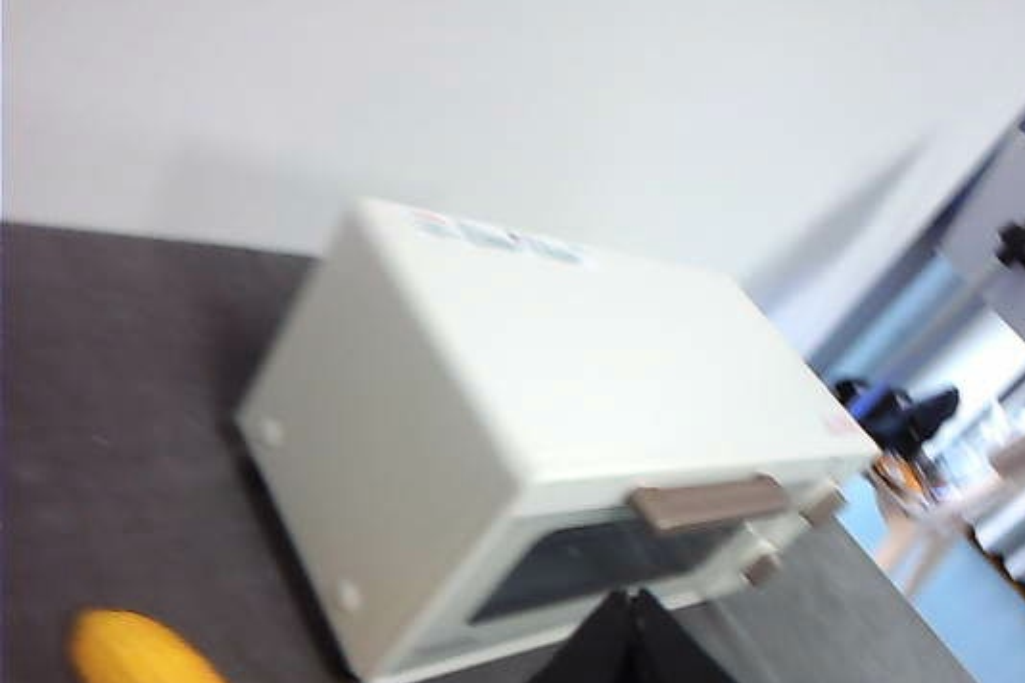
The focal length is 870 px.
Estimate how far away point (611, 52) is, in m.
0.78
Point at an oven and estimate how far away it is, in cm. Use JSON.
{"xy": [521, 463], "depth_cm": 38.7}
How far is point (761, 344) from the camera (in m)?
0.66
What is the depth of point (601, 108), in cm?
82.5
